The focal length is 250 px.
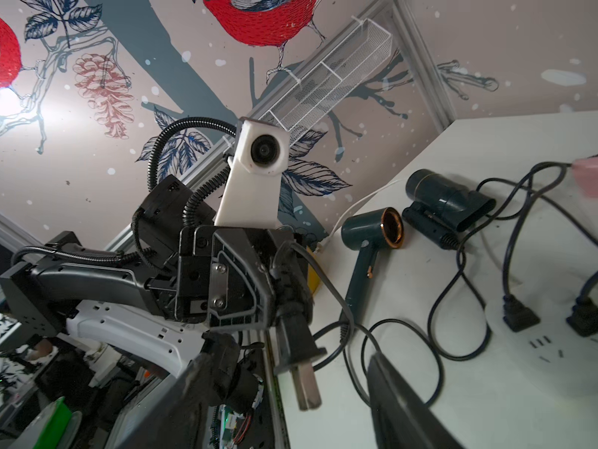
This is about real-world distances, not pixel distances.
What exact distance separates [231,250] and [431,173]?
468mm

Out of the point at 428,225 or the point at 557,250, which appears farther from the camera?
the point at 428,225

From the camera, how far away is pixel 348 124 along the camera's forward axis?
70.3 centimetres

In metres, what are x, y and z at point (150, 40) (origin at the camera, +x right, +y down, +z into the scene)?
(-0.332, -0.382, 0.543)

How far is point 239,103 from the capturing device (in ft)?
2.044

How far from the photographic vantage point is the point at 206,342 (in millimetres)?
417

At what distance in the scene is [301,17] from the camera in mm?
602

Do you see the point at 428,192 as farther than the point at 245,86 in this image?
No

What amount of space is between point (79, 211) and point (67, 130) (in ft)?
0.577

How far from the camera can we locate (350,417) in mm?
353

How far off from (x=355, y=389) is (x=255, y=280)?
0.332 m

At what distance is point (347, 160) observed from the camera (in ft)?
2.399

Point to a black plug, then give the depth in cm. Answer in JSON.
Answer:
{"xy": [295, 338], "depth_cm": 10.7}

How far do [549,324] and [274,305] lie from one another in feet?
1.011

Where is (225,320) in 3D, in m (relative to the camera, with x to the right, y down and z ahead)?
(-0.047, 0.056, 0.158)

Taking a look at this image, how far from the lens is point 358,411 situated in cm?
35.3

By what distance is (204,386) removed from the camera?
0.086 meters

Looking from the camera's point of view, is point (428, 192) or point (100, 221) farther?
point (100, 221)
